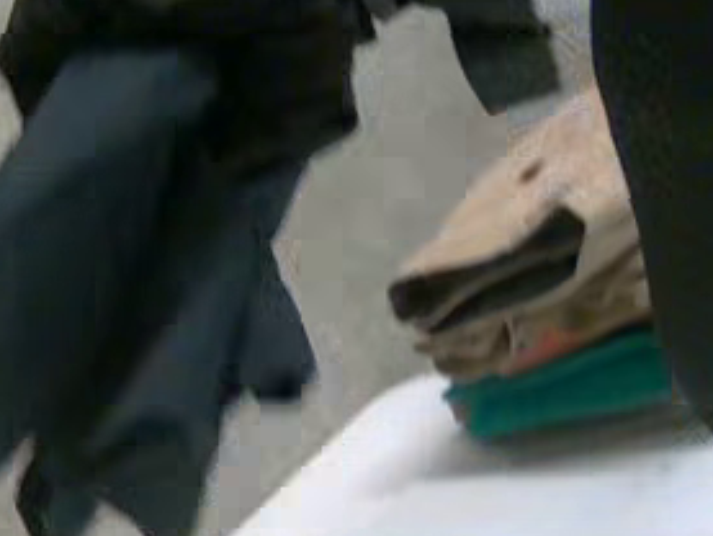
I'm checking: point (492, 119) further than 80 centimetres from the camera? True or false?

True

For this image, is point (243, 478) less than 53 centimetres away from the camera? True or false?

False

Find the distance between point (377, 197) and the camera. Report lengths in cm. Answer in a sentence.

Point (377, 197) appears at a camera distance of 109.9 centimetres.

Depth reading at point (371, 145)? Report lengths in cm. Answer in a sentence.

The distance between the camera and point (371, 145) comes out to 111.4 centimetres.

